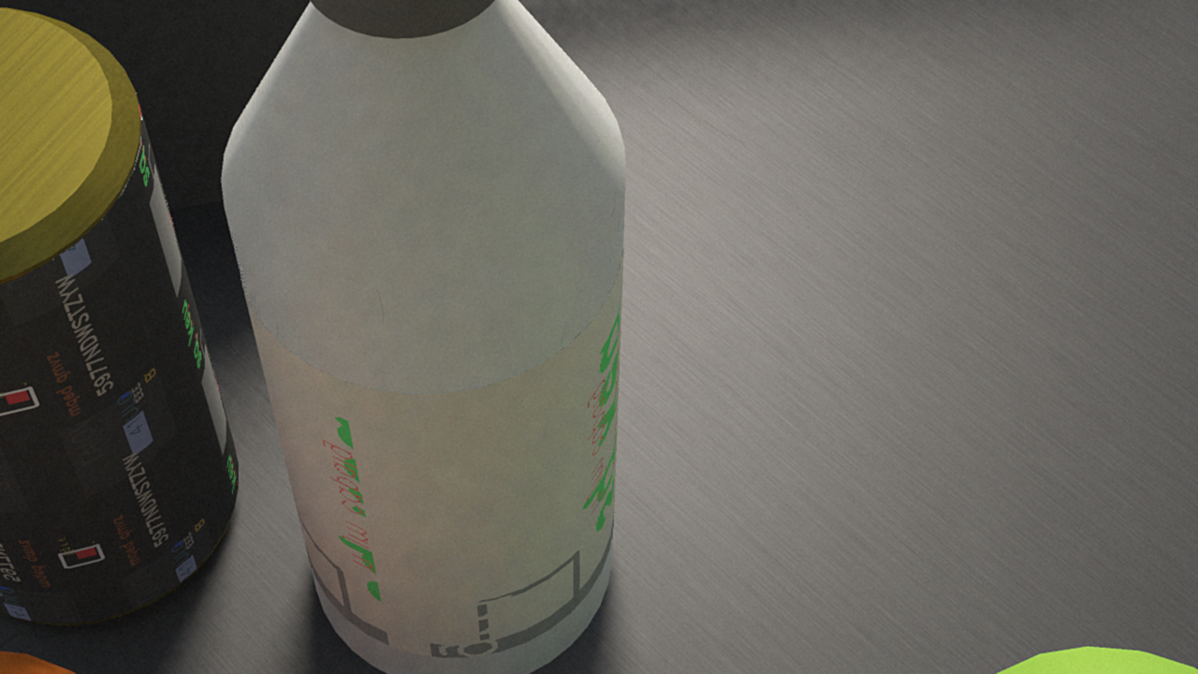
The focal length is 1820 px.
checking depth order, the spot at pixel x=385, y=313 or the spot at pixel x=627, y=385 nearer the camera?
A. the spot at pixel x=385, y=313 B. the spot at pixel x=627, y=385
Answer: A
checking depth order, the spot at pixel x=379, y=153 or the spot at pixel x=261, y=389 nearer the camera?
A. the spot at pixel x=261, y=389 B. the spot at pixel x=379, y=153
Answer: B
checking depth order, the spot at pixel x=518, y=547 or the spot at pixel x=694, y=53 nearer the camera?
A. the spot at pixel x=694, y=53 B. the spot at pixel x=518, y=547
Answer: B
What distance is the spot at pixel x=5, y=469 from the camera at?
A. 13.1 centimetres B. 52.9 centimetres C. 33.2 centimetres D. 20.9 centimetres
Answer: C
